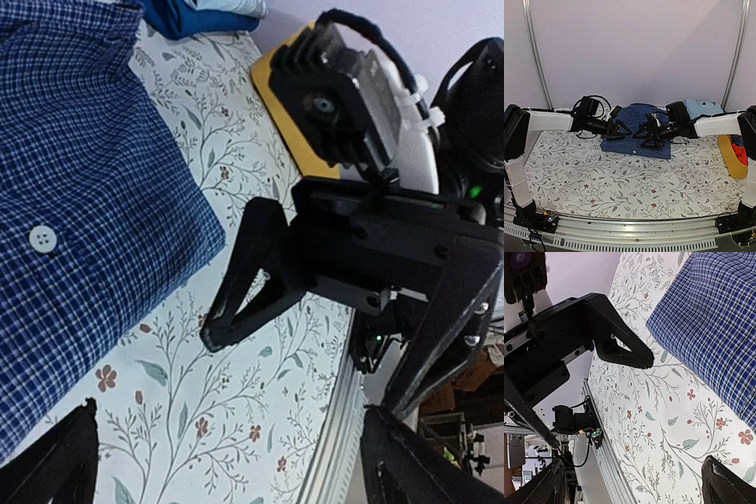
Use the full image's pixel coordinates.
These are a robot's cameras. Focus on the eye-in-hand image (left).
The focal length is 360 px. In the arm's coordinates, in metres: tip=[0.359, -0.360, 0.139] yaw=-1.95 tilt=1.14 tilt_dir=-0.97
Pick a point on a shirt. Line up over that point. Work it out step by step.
Shirt: at (2, 200)
Where the gripper would land: (46, 400)
Error right in the image ≈ -0.057 m
Error up in the image ≈ 0.086 m
Image right, in the arm's axes = (cos(yaw), sin(yaw)) = (cos(-1.95), sin(-1.95)) = (-0.370, -0.929)
Image up, in the arm's axes = (-sin(yaw), cos(yaw)) = (0.929, -0.370)
Move = error right × image right + error up × image up = -0.057 × (-0.370, -0.929) + 0.086 × (0.929, -0.370) = (0.101, 0.021) m
Target = tip + move = (0.359, -0.360) + (0.101, 0.021) = (0.460, -0.339) m
Distance to move = √(0.101² + 0.021²) = 0.103 m
Lined up before moving (within 0.02 m)? 0.103 ≥ 0.02, so no
